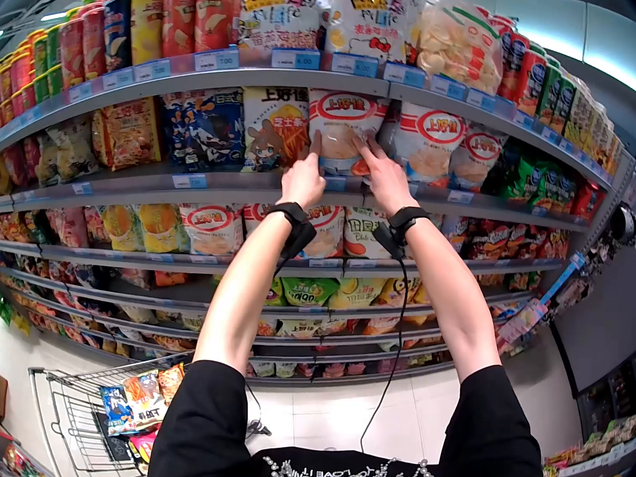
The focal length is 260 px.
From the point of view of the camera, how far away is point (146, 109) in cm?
47.3

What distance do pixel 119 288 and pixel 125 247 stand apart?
14.49 inches

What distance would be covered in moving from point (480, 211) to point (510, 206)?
0.388 ft

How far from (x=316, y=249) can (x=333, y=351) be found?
2.543 ft

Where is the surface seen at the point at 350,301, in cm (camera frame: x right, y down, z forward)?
(10.6, 20.3, 80.7)

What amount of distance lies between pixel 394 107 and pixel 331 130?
0.19 metres

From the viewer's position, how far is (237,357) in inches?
9.63

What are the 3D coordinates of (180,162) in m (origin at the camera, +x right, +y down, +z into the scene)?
(-0.343, -0.192, 0.563)

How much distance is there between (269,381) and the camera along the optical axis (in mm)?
1290

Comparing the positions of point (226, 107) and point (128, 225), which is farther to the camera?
point (128, 225)

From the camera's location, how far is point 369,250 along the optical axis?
68.5 centimetres

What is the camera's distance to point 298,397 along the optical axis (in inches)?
52.26

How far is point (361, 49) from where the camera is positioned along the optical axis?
337 millimetres

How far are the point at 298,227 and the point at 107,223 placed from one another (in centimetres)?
55.6

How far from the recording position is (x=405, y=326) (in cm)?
119.8

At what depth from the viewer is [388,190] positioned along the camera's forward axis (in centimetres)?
42.6

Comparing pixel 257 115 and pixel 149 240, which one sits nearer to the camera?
pixel 257 115

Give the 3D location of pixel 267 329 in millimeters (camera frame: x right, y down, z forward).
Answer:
(-201, 362, 970)

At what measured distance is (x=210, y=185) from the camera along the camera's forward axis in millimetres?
510

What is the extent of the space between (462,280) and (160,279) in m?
0.92

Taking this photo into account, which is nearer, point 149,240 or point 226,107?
point 226,107
